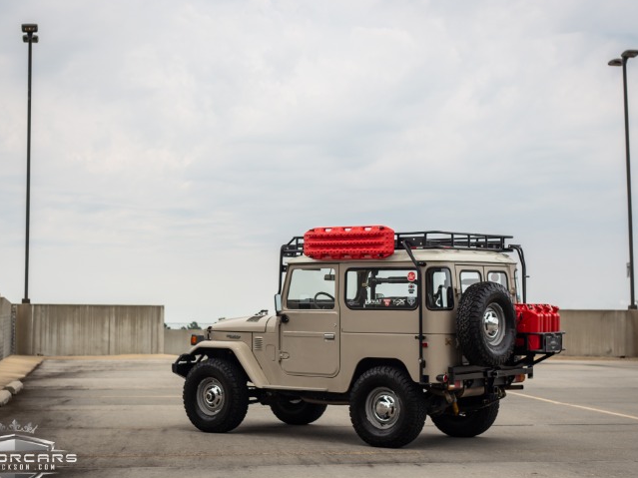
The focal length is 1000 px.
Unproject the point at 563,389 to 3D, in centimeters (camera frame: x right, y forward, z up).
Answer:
(591, 2409, -365)

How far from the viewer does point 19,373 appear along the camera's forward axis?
93.6ft

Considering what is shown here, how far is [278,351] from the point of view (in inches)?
564

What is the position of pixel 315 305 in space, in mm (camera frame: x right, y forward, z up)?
(-56, 14115, -946)

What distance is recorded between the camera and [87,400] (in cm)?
2005

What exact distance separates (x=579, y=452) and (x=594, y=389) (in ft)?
38.3

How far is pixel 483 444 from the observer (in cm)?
1378

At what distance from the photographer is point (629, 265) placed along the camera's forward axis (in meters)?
41.4

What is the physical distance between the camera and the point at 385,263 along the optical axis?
13.4 m

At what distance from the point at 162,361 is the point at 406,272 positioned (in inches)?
953

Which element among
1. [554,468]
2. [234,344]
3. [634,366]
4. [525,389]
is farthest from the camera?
[634,366]

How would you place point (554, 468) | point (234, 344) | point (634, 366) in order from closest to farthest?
point (554, 468)
point (234, 344)
point (634, 366)

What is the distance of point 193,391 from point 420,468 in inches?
181

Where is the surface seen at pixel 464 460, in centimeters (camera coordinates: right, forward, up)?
(177, 1212, -270)

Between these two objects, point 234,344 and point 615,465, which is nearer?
point 615,465

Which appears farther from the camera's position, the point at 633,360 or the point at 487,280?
the point at 633,360

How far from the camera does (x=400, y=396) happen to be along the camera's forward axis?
12.8 meters

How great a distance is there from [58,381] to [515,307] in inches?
608

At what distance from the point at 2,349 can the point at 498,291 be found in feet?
83.3

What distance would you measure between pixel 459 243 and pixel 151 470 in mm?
5261

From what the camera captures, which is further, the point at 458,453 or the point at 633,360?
the point at 633,360

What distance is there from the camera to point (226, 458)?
39.7ft

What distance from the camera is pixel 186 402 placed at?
14878 mm
